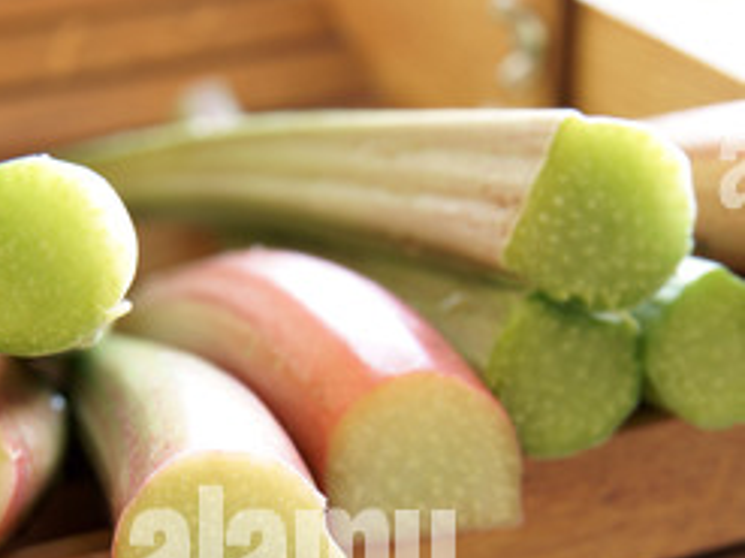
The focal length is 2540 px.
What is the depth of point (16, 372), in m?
0.346
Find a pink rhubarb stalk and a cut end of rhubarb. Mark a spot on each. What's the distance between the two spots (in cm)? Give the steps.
Pink rhubarb stalk: pixel (348, 384), depth ≈ 32.2 cm
Cut end of rhubarb: pixel (218, 544), depth ≈ 30.1 cm
Gap across the image ≈ 2.6 cm
Depth gap = 32.2 - 30.1 = 2.1 cm
Straight-line distance = sqrt(gap across the image^2 + depth gap^2) = sqrt(2.6^2 + 2.1^2) = 3.3 cm
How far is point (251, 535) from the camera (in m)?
0.302
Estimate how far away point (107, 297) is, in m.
0.303
